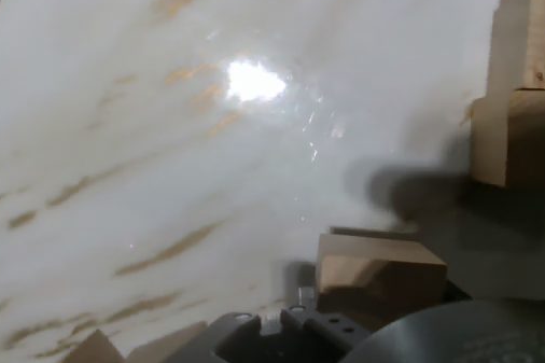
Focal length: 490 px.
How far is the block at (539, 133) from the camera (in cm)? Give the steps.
True size: about 4.7 cm
Edge pixels: (538, 188), (540, 91)
Size in pixels = sqrt((540 - 538)^2 + (188 - 91)^2) = 97 px
Depth = focal length * true size / size in pixels = 490 * 4.7 / 97 = 23.7 cm
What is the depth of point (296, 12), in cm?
28.4
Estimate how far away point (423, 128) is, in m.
0.288
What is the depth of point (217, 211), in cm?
29.8
